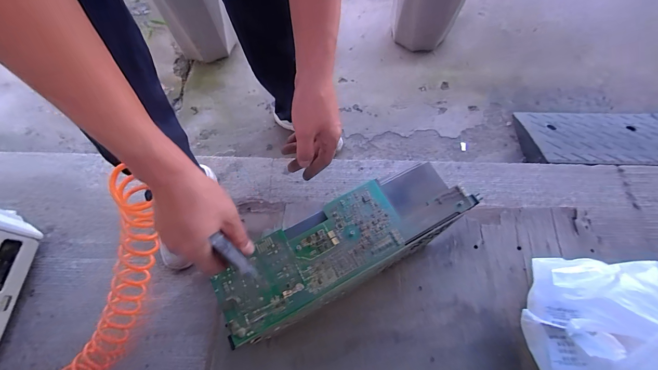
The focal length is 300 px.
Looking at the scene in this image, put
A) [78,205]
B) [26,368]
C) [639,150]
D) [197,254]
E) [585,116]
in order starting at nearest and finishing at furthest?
[197,254]
[26,368]
[78,205]
[639,150]
[585,116]

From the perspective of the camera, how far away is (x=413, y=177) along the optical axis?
47.7 cm

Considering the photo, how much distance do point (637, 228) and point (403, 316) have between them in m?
0.807

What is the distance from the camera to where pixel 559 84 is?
117.5 centimetres

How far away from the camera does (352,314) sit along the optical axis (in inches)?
23.76

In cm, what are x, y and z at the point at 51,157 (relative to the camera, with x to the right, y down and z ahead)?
(-83.2, -8.3, 89.1)

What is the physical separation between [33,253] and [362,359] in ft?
2.702

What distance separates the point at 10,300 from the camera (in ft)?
2.229

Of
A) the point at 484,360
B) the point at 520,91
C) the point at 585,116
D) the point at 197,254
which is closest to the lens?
the point at 197,254

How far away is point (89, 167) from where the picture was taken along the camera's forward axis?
2.827 ft

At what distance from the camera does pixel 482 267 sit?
636 mm

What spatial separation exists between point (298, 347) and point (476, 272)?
0.398m

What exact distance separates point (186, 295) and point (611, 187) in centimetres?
122.8

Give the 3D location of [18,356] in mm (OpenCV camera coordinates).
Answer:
(-700, 387, 671)

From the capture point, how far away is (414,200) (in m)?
0.467

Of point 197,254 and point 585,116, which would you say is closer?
point 197,254

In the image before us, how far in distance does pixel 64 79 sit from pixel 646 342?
2.421 feet

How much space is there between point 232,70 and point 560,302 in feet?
3.809

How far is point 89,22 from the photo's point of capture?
0.871 feet

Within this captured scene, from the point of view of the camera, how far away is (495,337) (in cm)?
58.6

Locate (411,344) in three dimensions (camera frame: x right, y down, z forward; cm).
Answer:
(16.0, 31.0, 57.8)

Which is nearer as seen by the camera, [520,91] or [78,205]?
[78,205]

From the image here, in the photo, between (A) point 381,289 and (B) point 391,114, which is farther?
(B) point 391,114
